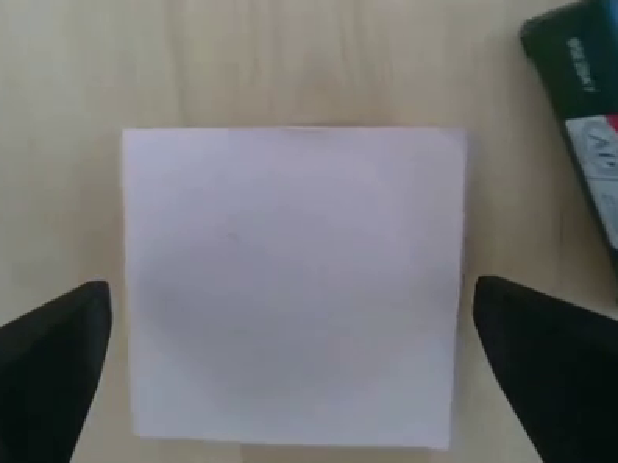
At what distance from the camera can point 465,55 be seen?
0.119 m

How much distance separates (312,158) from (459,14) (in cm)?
4.6

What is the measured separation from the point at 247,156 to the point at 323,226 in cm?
2.4

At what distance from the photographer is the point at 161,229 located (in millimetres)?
120

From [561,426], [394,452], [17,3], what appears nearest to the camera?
[561,426]

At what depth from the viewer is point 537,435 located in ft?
0.307

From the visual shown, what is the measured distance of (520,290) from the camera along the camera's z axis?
0.341 feet

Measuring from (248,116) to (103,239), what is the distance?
0.047 meters

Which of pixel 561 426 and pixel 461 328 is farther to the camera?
pixel 461 328

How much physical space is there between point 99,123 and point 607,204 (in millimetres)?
117

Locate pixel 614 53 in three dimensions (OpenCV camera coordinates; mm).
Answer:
(56, -33, 98)

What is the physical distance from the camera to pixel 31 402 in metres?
0.071

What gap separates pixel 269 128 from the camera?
0.117m

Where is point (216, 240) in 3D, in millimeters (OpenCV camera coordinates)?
(-23, 2, 121)

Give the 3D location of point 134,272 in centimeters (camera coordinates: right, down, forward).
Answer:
(-4.4, 1.0, 12.2)

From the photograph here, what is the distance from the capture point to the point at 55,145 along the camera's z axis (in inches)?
4.61

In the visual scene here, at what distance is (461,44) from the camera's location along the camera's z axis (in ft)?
0.388

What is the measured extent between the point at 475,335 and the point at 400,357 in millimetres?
19

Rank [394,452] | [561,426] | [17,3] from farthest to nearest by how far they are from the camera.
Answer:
[394,452] → [17,3] → [561,426]

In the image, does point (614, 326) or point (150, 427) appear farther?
point (150, 427)

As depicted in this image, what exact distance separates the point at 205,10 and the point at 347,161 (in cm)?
4.8

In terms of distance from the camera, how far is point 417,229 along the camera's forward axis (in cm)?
12.2

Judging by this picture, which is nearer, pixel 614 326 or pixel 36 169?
pixel 614 326
